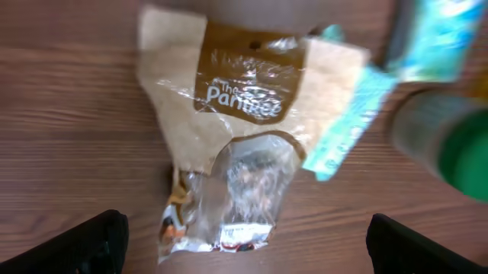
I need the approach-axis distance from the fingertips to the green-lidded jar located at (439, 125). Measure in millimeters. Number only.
98

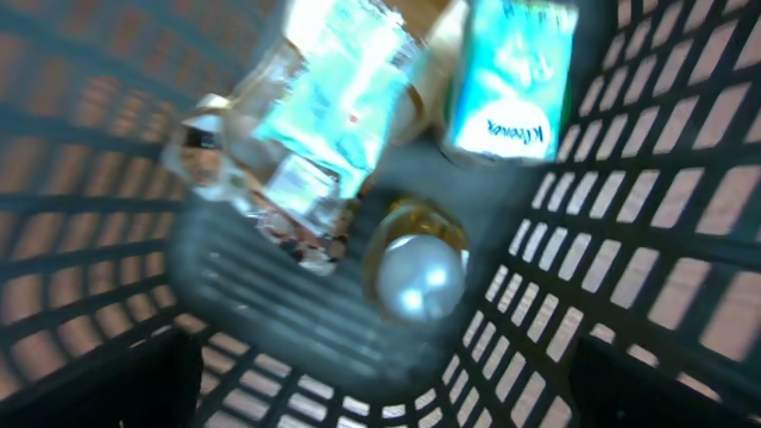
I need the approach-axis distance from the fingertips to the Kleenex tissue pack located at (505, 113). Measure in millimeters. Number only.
114

